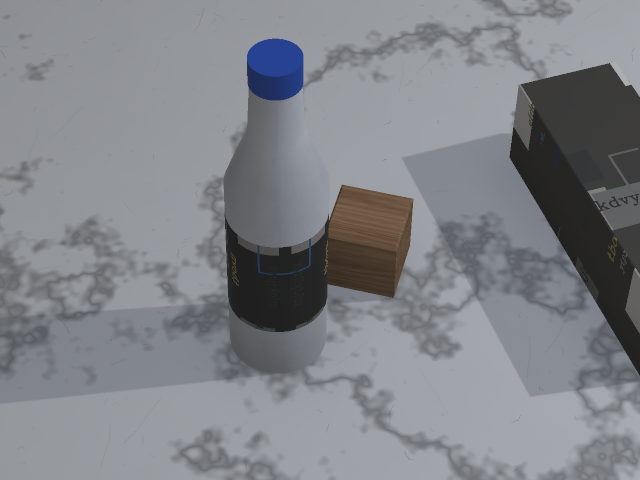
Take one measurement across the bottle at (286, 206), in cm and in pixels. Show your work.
Actual span ≈ 5.9 cm
Endpoints: (224, 206), (328, 206)
Apparent span = 328 - 224 = 104 px
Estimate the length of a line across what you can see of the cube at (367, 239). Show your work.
Actual span ≈ 6.3 cm
Endpoints: (357, 290), (377, 192)
Apparent span = √((377 - 357)² + (290 - 192)²) = 100 px
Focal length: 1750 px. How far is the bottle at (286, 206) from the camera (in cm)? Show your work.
Depth = focal length × actual span / apparent span = 1750 × 5.9 / 104 = 99.3 cm
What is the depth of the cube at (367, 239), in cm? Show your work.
Depth = focal length × actual span / apparent span = 1750 × 6.3 / 100 = 110.2 cm
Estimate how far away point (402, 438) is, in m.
1.04
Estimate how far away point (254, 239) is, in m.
0.99
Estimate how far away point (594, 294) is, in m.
1.11
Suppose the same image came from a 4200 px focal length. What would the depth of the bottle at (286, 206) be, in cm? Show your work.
Depth = focal length × actual span / apparent span = 4200 × 5.9 / 104 = 238.3 cm
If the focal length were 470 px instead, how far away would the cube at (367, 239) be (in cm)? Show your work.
Depth = focal length × actual span / apparent span = 470 × 6.3 / 100 = 29.6 cm
